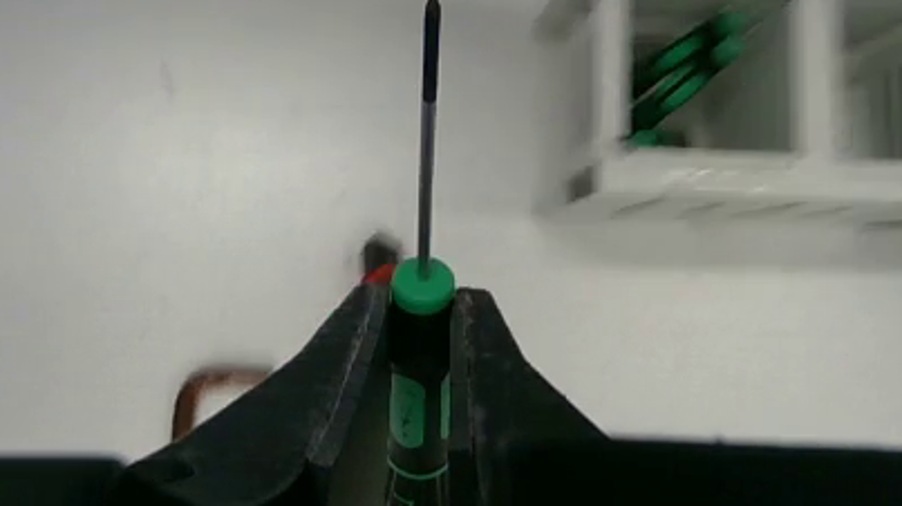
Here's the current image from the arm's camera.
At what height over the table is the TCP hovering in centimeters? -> 29.8
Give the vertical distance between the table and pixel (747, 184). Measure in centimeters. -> 12.4
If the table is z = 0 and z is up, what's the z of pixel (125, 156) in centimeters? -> 0.0
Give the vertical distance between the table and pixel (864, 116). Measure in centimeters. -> 2.2
